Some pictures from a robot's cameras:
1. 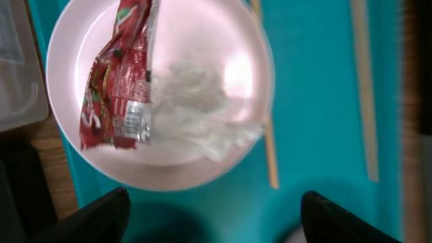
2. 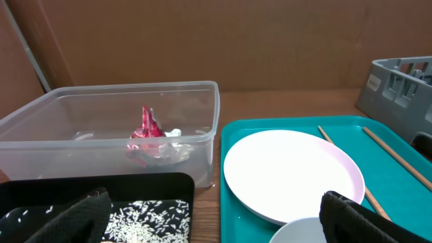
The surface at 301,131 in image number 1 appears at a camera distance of 8.7 inches.
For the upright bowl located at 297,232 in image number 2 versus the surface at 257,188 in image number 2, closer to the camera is the upright bowl located at 297,232 in image number 2.
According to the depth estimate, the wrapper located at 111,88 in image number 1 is 7.1 inches from the camera.
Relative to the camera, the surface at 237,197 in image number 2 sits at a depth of 10.6 inches.
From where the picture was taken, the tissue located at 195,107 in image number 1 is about 8.3 inches away.
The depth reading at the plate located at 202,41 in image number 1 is 7.9 inches.
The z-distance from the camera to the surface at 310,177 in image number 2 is 12.4 inches.
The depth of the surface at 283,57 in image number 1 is 8.3 inches.
